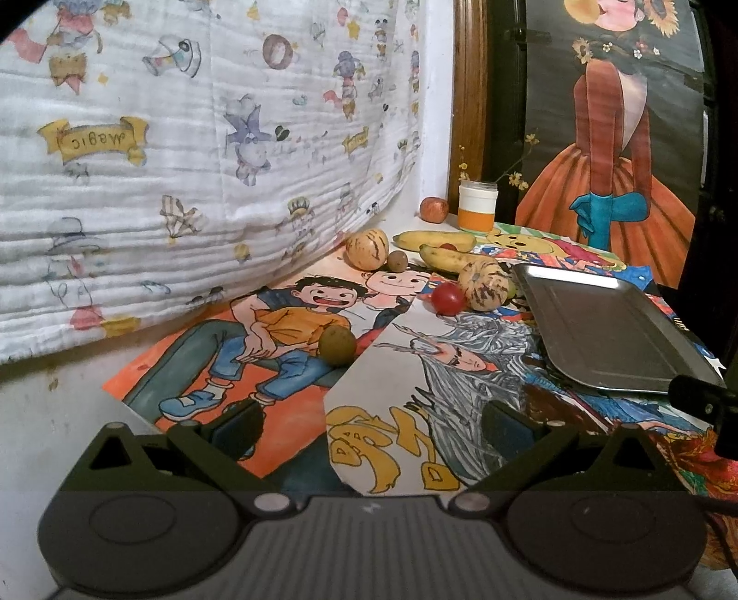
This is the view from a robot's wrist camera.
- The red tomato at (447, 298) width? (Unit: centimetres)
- 3.2 cm
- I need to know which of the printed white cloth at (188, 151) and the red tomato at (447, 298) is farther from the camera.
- the red tomato
